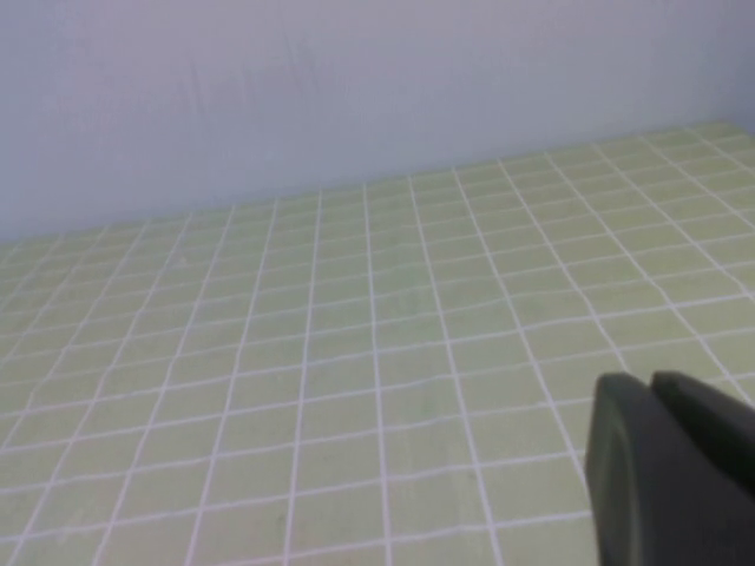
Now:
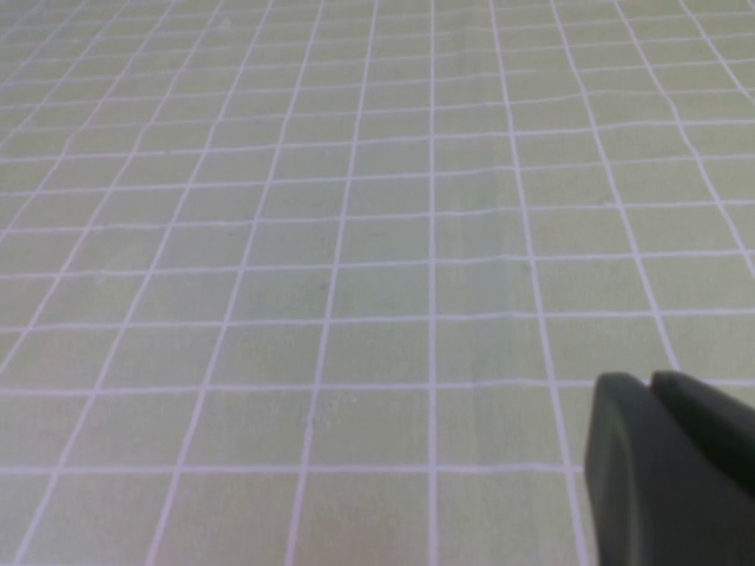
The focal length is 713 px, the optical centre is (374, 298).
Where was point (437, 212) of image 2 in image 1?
[385, 427]
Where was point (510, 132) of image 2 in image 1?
[445, 341]
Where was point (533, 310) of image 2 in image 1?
[483, 522]
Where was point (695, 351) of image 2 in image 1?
hidden
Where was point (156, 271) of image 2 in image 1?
[116, 523]
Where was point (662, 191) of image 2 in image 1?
[588, 385]
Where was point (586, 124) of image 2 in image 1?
[513, 326]
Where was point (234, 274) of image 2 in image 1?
[193, 516]
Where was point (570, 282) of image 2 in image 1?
[514, 488]
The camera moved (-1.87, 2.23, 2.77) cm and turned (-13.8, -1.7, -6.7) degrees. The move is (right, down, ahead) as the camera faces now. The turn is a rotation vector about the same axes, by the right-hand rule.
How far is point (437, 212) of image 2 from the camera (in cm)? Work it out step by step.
Same point in image 1: (385, 427)
Lens distortion: small
With the camera's turn undone = (385, 427) rotated by (13.8, 1.7, 6.7) degrees = (401, 256)
Shift in y = 256 - 212 = 44 px
Pixels from centre = 256 - 298 = -42 px
Depth = (focal length · move down - pixels from centre · move ahead) / shift = (713 · 2.23 - (-42) · 2.77) / 44 = (1589.99 - (-116.34)) / 44 = 1706.33 / 44 = 38.8 cm
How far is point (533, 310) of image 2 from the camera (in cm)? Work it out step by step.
Same point in image 1: (483, 522)
Lens distortion: small
With the camera's turn undone = (483, 522) rotated by (13.8, 1.7, 6.7) degrees = (483, 356)
Shift in x = 483 - 533 = -50 px
Pixels from centre = 483 - 374 = 109 px
Depth = (focal length · move right - pixels from centre · move ahead) / shift = (713 · (-1.87) - 109 · 2.77) / (-50) = (-1333.31 - 301.93) / (-50) = -1635.24 / (-50) = 32.7 cm
